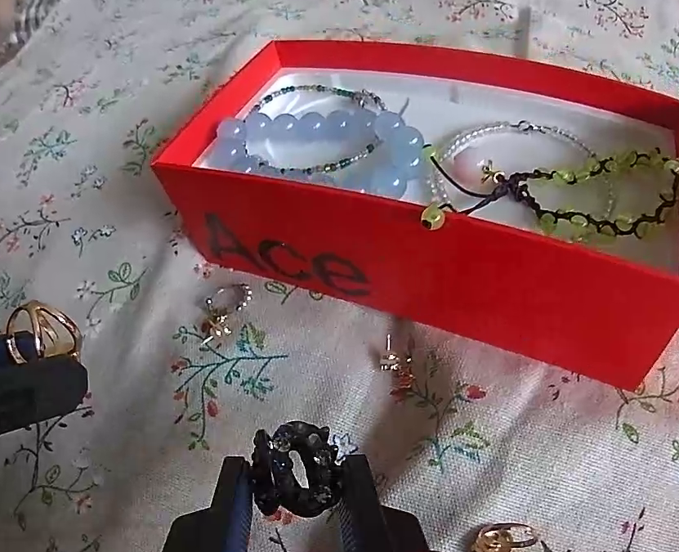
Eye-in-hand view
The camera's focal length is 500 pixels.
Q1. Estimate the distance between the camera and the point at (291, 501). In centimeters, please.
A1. 10.7 cm

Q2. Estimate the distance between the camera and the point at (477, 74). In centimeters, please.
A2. 18.7 cm

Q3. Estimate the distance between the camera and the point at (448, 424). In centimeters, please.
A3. 14.3 cm

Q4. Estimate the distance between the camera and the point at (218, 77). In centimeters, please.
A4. 29.2 cm

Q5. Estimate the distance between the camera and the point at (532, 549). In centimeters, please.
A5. 12.0 cm

